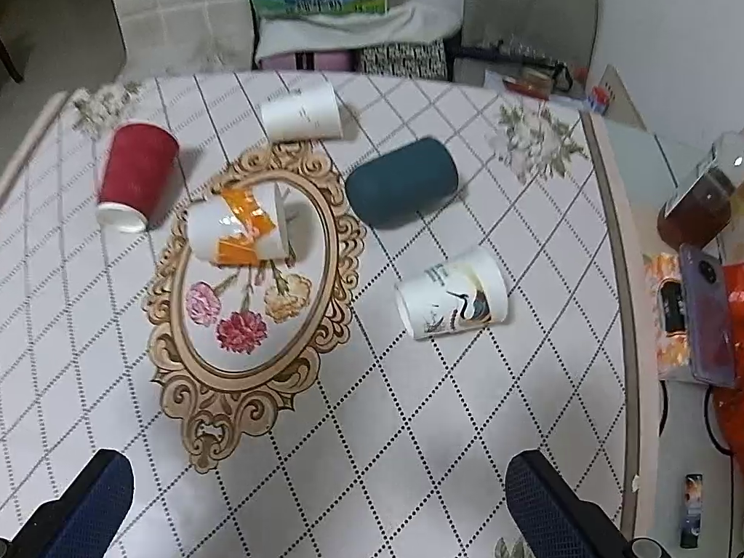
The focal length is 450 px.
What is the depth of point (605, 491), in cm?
32.9
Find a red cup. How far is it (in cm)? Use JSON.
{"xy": [135, 185], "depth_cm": 42.6}
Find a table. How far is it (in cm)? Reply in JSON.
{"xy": [396, 449], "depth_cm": 36.3}
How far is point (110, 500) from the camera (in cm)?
9.3
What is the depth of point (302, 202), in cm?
46.2
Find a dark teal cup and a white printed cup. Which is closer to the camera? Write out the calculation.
Dark teal cup: at (401, 182), depth ≈ 40.0 cm
White printed cup: at (454, 293), depth ≈ 35.6 cm
Compare the depths: 35.6 < 40.0
Answer: white printed cup
